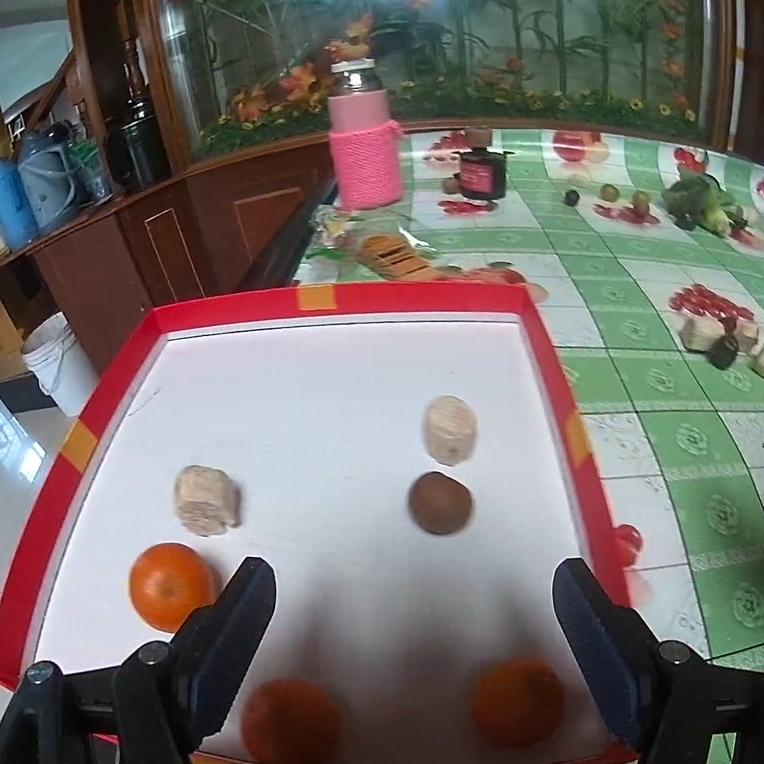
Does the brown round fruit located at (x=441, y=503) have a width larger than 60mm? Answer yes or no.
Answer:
no
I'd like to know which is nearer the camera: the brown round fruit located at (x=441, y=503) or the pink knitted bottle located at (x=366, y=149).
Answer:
Looks like the brown round fruit.
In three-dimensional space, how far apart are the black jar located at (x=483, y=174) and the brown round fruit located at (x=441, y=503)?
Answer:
Around 438mm, point to point.
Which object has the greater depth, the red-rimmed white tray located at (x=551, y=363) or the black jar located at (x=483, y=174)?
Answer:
The black jar is the farther one.
